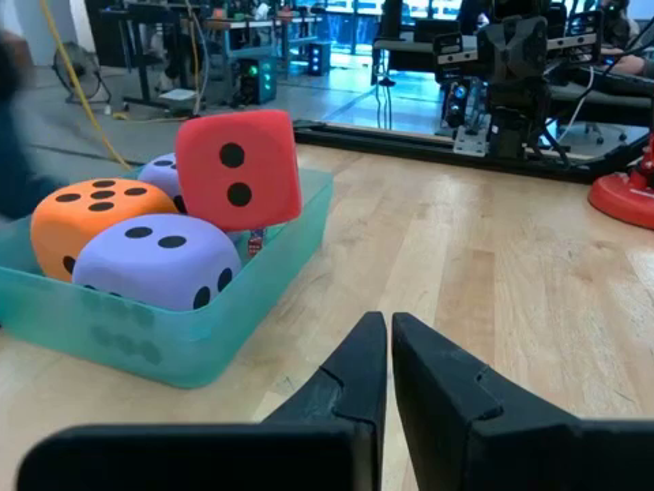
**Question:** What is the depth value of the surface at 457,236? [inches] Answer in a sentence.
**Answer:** Measured from the camera, the surface at 457,236 is 19.0 in away.

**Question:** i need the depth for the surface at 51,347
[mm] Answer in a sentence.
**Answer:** The range from the camera to the surface at 51,347 is 303 mm.

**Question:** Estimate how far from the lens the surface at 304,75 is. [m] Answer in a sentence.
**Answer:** The z-distance from the camera to the surface at 304,75 is 5.362 m.

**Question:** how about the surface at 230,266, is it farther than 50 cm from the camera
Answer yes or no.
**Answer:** No.

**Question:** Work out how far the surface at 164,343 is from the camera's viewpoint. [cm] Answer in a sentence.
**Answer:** The surface at 164,343 sits 25.6 cm from the camera.

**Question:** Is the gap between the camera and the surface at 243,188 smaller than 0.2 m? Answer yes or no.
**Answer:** No.

